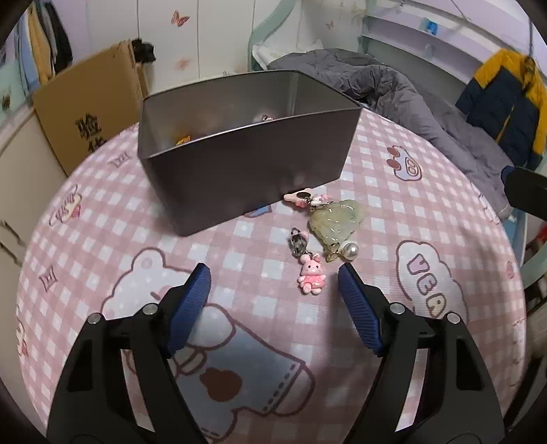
**Question:** Could you tell me how far apart the point at column 363, row 336 and the small pink clip located at column 302, row 198 really are in centimeters?
**Answer:** 10.0

**Question:** Quick check: how far is the pearl located at column 349, row 251 from the round pink checked table located at column 100, row 240 in centimeters?
**Answer:** 18.2

**Question:** Straight-line distance, the grey metal box located at column 245, row 161 to the pink bunny charm located at column 310, row 275 in centimeters?
**Answer:** 7.4

**Question:** Find the difference in distance from the camera, the small pink clip located at column 302, row 198 versus the pink bunny charm located at column 310, row 275. Report lengths in centimeters.
**Answer:** 2.8

**Question:** Estimate how far the point at column 121, row 143 lies from the point at column 114, row 85 in the physical scene. Report lengths in centimeters.
**Answer:** 63.1

**Question:** Check whether the distance from the camera to the grey metal box located at column 245, row 161 exceeds 5 cm.
**Answer:** Yep

